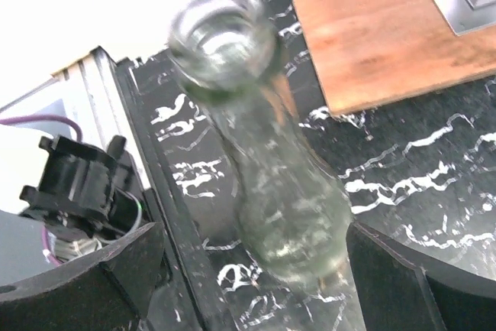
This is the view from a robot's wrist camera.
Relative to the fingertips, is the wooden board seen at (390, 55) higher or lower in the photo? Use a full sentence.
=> In the photo, the wooden board seen at (390, 55) appears higher than the fingertips.
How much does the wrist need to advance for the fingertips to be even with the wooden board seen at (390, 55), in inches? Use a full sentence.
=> Measured along the approach axis, the fingertips are short of the wooden board seen at (390, 55) by 12.0 in.
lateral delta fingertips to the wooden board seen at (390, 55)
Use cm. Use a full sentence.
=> With respect to the gripper tips, the lateral displacement of the wooden board seen at (390, 55) is 16.9 cm right.
